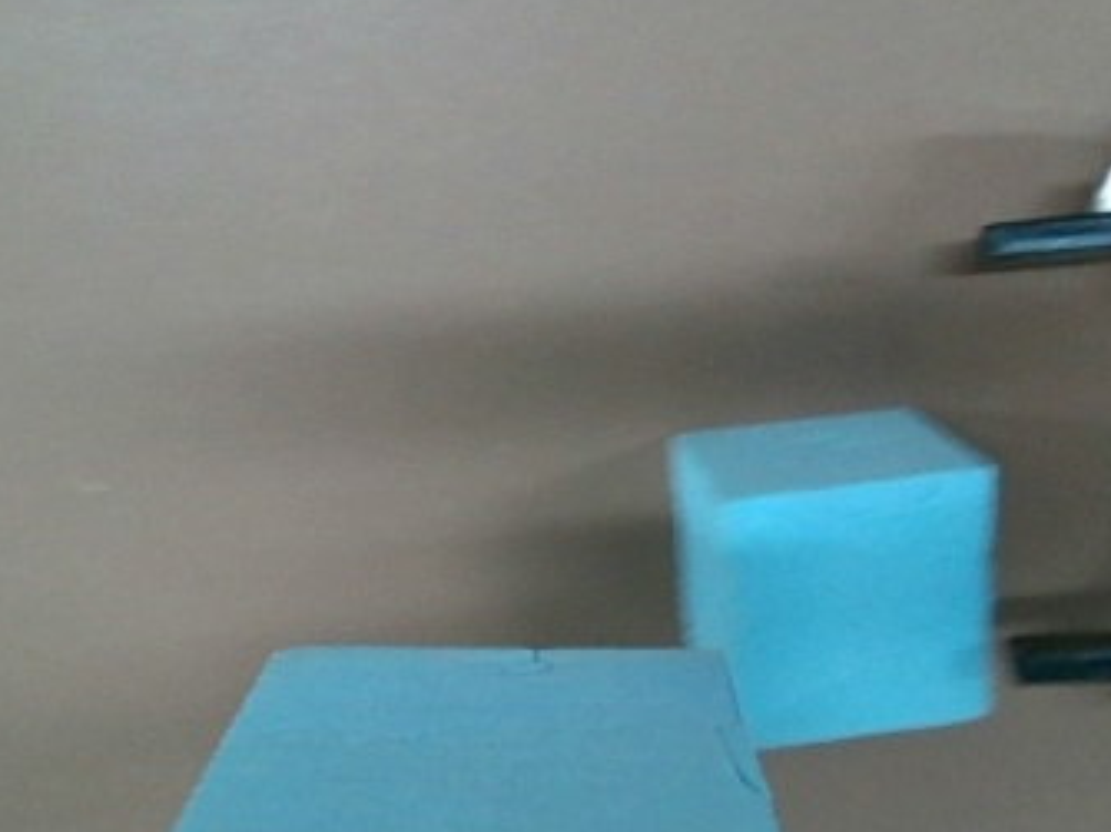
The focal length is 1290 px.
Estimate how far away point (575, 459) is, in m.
0.328
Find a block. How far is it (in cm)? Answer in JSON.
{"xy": [837, 535], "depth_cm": 25.0}
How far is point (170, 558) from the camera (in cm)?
32.5
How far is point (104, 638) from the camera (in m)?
0.329
